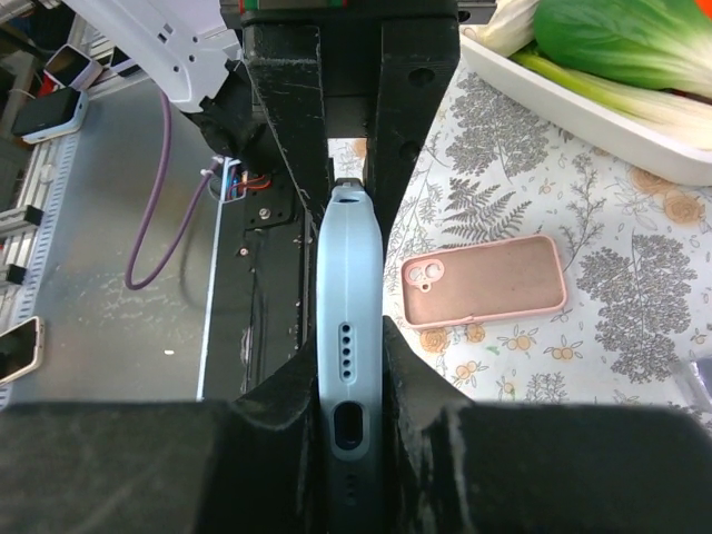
1. Which sits closer to the camera, the point at (59,241) or the point at (142,320), in this frame?
point at (142,320)
2. Which sits closer to the camera, the point at (386,194) or the point at (165,48), in this frame?
point at (386,194)
3. Which sits closer to the camera, the point at (377,456) or the point at (137,236), in this frame?
point at (377,456)
4. Determine the distance from the point at (377,456) to the point at (59,241). [centimetres]
78.3
5. The point at (142,320) to the point at (137,236), how far? [centimetres]
13.7
